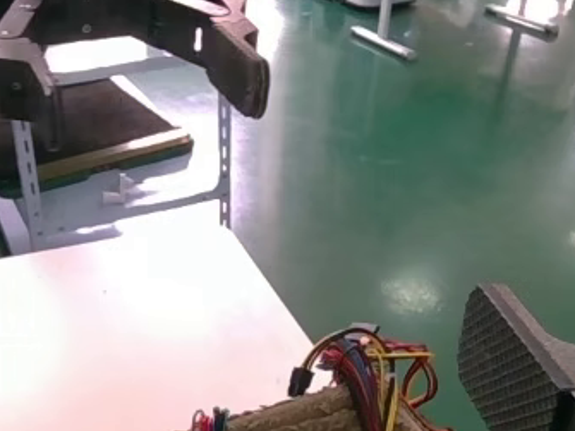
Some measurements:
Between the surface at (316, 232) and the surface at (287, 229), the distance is 10.1 cm.
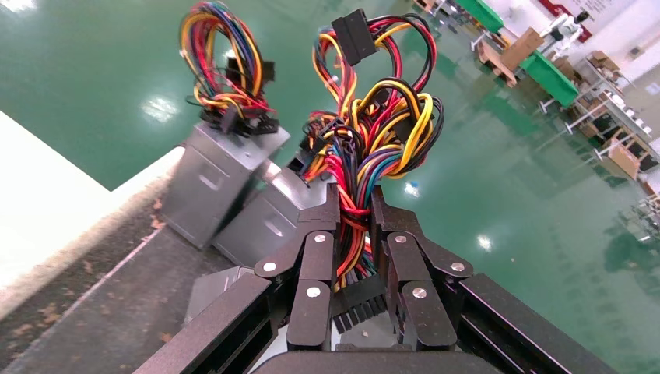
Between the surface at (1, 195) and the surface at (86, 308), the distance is 32.1 cm.
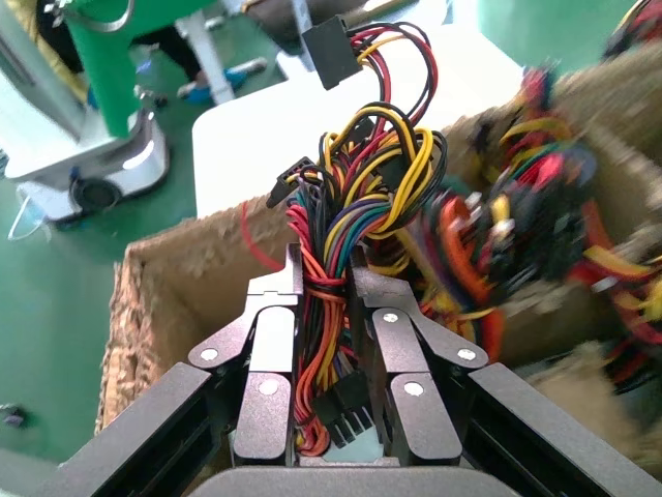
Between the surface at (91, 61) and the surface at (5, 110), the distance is 79.1 cm.
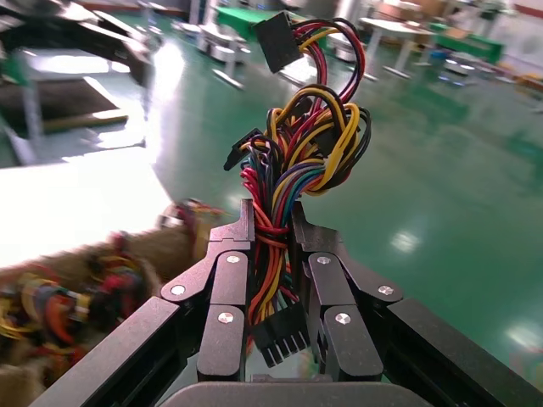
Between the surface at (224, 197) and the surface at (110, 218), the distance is 148.8 cm.
